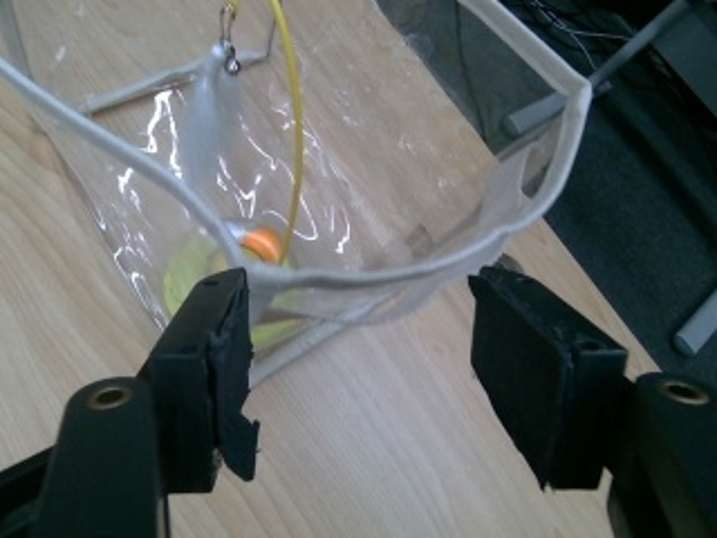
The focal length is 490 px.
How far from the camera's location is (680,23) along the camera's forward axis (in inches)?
55.87

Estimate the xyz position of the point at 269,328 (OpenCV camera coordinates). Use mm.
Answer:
(-64, 43, 347)

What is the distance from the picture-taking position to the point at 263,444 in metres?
0.32

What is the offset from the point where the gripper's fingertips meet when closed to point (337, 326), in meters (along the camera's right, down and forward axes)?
(-0.017, 0.036, 0.252)

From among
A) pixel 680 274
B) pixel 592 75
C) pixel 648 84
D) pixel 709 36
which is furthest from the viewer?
pixel 648 84

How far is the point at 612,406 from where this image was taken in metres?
0.07

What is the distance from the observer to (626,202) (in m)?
1.58

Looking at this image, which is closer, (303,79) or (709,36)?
(303,79)

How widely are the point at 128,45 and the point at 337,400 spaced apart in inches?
13.01

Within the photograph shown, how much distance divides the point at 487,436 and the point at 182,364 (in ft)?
1.18

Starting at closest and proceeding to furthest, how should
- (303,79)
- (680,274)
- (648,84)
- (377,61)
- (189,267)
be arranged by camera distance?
(189,267), (303,79), (377,61), (680,274), (648,84)

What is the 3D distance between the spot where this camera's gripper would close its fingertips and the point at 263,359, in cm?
24.2

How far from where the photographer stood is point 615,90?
177.1cm

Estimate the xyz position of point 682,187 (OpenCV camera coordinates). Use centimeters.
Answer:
(108.1, -27.4, 170.9)

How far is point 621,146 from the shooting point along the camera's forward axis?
1.67m

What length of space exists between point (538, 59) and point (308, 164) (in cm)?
22.6

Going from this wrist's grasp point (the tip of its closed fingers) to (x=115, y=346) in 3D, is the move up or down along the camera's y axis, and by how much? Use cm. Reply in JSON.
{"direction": "down", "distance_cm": 4.4}

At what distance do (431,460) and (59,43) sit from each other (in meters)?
0.43

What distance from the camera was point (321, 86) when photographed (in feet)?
1.45

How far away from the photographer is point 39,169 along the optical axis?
1.074 ft

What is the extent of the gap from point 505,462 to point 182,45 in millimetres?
429

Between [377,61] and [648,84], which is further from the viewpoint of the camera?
[648,84]

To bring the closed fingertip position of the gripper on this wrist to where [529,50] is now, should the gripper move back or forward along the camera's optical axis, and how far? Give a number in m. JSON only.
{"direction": "forward", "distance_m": 0.106}

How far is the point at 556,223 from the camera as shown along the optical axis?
145.4 centimetres

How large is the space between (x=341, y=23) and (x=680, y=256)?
151.0 cm

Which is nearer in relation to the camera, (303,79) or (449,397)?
(449,397)

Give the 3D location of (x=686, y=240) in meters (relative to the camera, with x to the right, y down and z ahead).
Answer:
(1.037, -0.089, 1.617)
